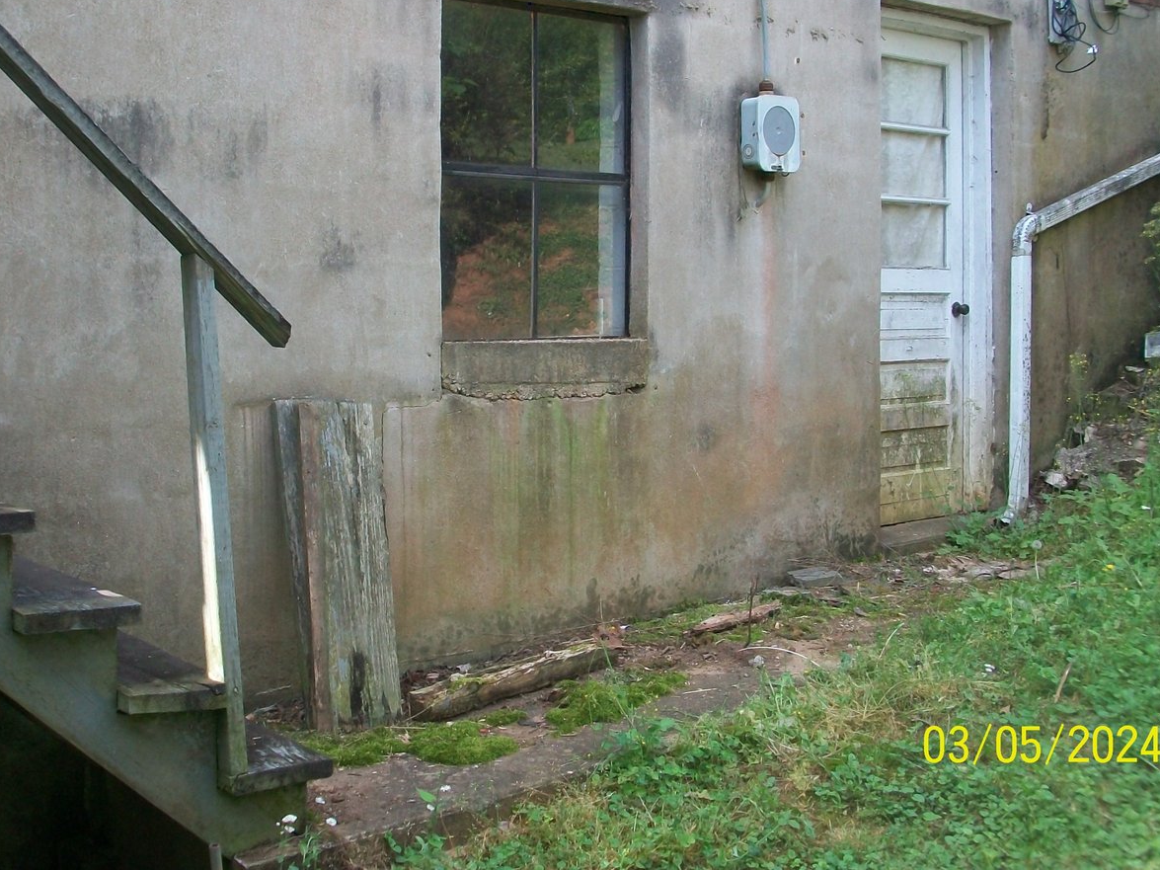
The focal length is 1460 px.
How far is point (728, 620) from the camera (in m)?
4.58
